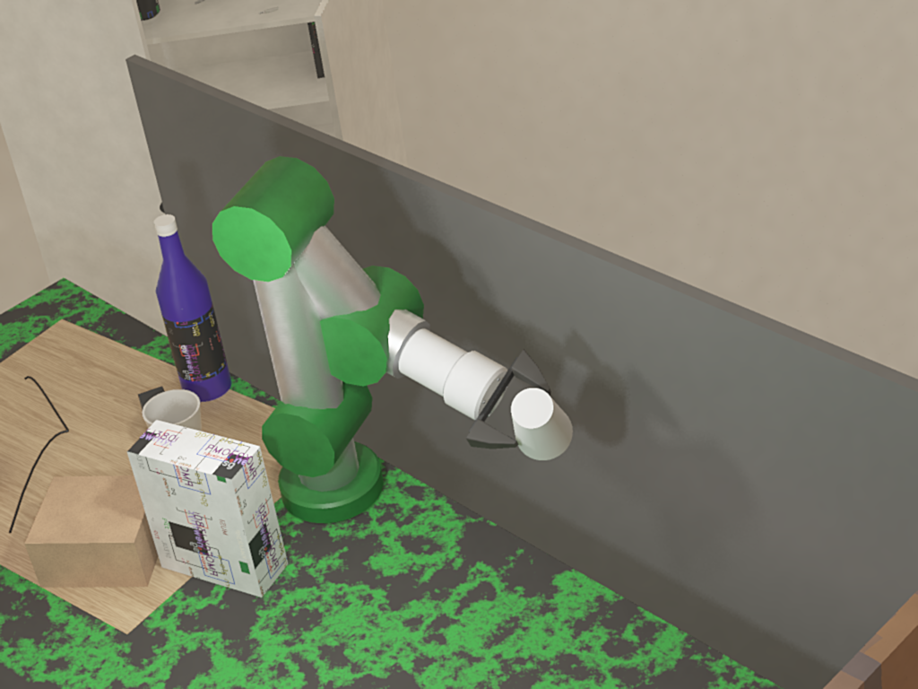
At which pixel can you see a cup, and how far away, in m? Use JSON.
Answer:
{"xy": [540, 425], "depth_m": 2.071}

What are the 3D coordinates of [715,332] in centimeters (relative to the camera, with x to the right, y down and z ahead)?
(31.9, -1.5, 211.4)

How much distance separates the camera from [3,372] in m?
2.678

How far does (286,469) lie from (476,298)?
1.210ft

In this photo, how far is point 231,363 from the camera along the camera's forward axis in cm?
312.4

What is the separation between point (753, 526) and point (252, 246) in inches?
30.02

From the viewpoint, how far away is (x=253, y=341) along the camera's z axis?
3017mm

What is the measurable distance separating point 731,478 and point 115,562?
0.818m

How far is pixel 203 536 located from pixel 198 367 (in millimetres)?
398

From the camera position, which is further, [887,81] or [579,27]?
[579,27]

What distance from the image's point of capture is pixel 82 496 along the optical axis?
7.504ft

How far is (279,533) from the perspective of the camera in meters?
2.219

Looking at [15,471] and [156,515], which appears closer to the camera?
[156,515]

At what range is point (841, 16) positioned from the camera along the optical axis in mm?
5075

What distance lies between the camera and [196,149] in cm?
281.0

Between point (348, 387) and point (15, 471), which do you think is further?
point (15, 471)

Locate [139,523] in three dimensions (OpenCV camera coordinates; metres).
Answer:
(-0.419, 0.234, 2.230)

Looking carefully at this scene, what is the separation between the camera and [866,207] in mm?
4249
